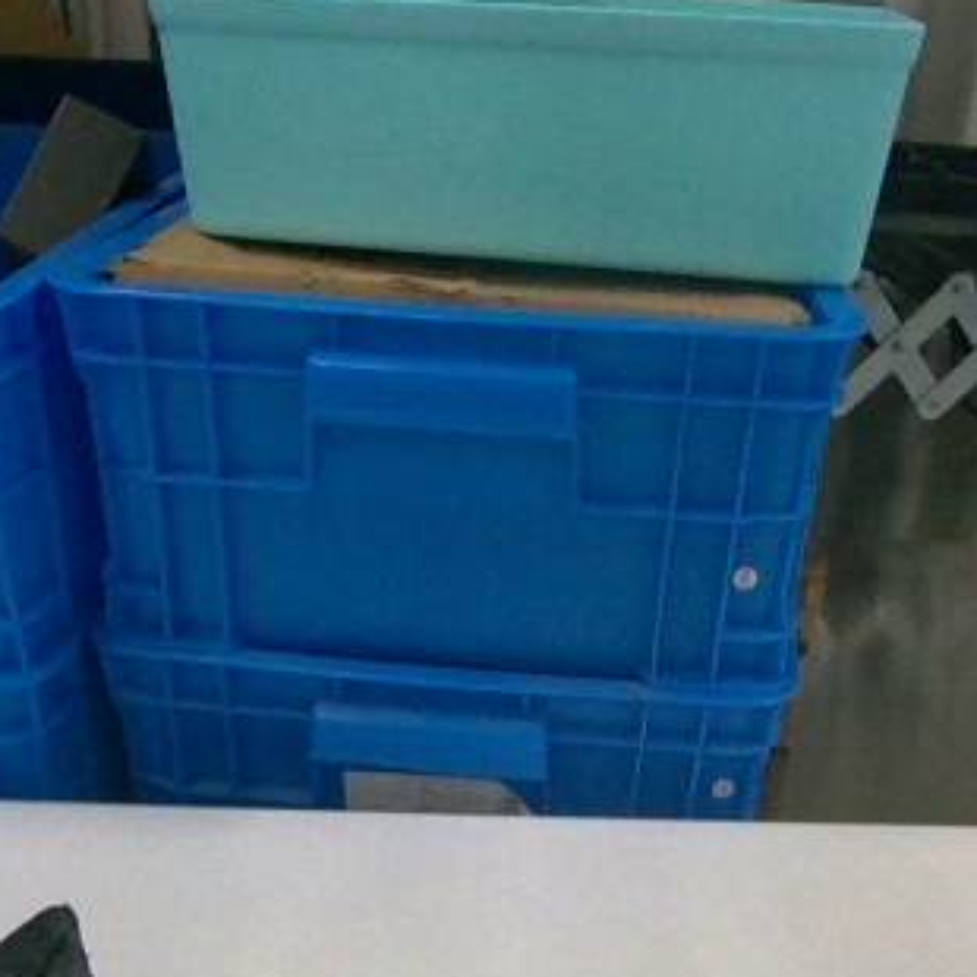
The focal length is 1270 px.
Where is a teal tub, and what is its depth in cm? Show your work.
Pixel: (527, 115)
Edge pixels: (170, 100), (890, 149)
Size in pixels = √((890 − 170)² + (149 − 100)²) = 722 px
Real size ≈ 29.8 cm
Depth = focal length × real size / size in pixels = 1270 × 29.8 / 722 = 52.4 cm
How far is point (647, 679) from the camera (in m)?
0.550
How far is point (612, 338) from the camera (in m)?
0.478
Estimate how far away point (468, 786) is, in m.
0.581
